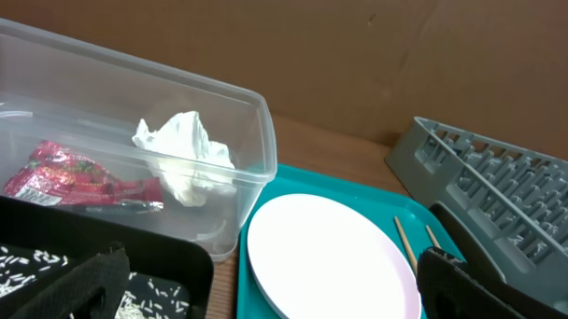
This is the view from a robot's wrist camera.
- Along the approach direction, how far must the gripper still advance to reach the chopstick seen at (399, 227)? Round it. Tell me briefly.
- 27 centimetres.
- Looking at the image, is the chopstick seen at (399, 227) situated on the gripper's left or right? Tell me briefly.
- Right, no doubt.
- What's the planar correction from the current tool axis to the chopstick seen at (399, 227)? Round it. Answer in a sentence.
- It's 18 centimetres to the right and 21 centimetres down in the gripper's frame.
